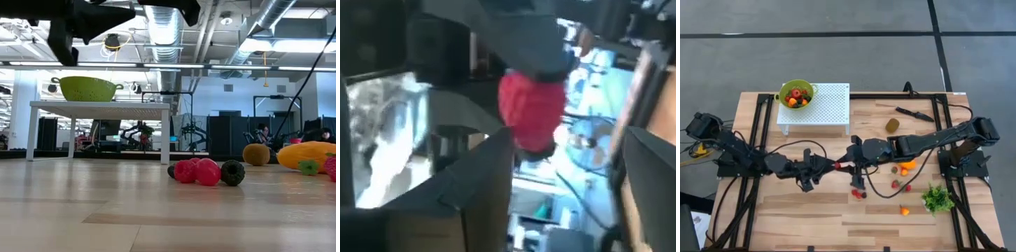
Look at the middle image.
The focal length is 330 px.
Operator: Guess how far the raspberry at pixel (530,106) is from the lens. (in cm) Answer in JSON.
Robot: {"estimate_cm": 10.2}
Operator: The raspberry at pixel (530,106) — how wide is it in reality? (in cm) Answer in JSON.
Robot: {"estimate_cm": 2.1}
